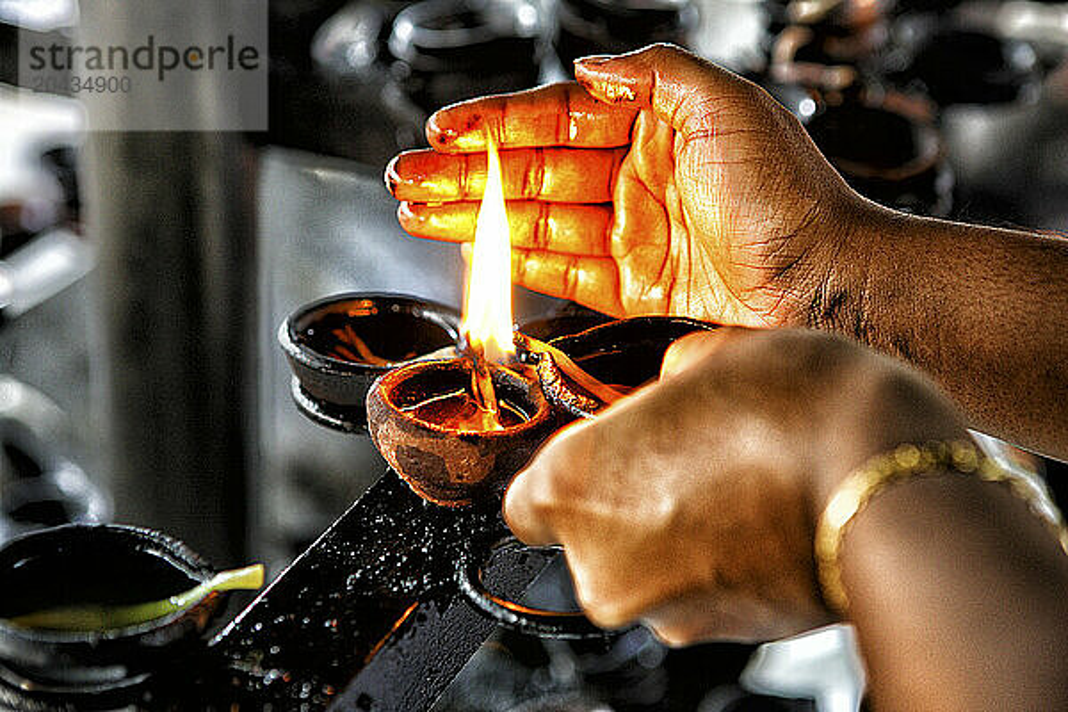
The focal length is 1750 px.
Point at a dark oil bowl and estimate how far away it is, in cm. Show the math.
Pixel: (451, 445)
Opposite edges: (367, 422), (547, 436)
Size in pixels = √((547 − 367)² + (436 − 422)²) = 181 px
Actual size ≈ 6.7 cm
Depth = focal length × actual size / size in pixels = 1750 × 6.7 / 181 = 64.8 cm
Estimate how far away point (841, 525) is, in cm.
54.2
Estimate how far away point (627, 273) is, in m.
0.879
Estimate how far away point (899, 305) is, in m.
0.792
